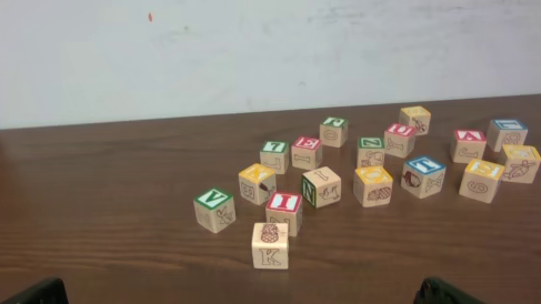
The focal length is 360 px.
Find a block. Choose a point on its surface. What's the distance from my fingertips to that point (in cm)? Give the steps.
Where the fingertips would meet: pixel (234, 298), depth ~ 9.5 cm
Block: pixel (269, 243), depth ~ 30.3 cm
Ahead = object depth - fingertip depth = 30.3 - 9.5 = 20.8 cm
Right of the fingertips ~ 2.7 cm
Down from the fingertips ~ 2.7 cm
Total distance = sqrt(ahead**2 + right**2 + down**2) = sqrt(20.8**2 + 2.7**2 + 2.7**2) = 21.1 cm
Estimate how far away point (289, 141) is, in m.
0.517
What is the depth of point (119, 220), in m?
0.401
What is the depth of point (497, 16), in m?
0.515
